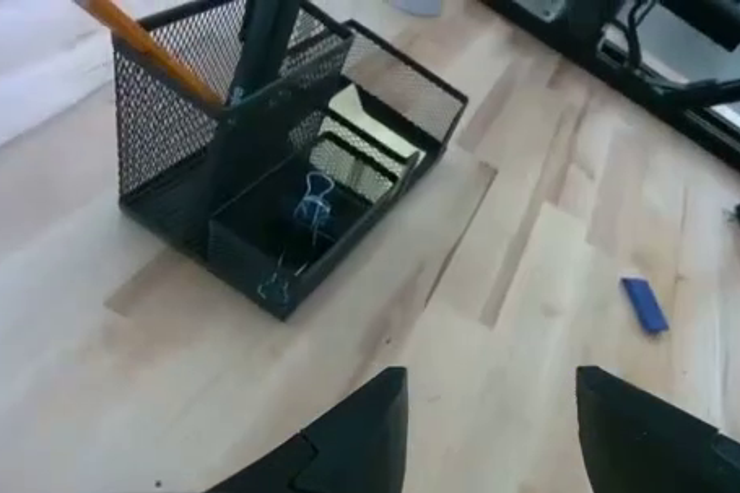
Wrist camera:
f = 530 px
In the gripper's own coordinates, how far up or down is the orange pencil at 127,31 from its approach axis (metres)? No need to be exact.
It's 0.08 metres up in the gripper's frame.
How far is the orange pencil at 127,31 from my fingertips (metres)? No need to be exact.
The orange pencil at 127,31 is 0.19 metres away.
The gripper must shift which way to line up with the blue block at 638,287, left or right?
Going by the photo, right.
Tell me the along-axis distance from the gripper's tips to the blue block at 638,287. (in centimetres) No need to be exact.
Around 29 centimetres to go.
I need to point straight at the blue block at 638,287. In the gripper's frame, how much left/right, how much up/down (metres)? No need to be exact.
Move the gripper 0.14 metres right and 0.08 metres down.
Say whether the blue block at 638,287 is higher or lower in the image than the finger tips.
The blue block at 638,287 is higher in the image.
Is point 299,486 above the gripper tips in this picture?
No.
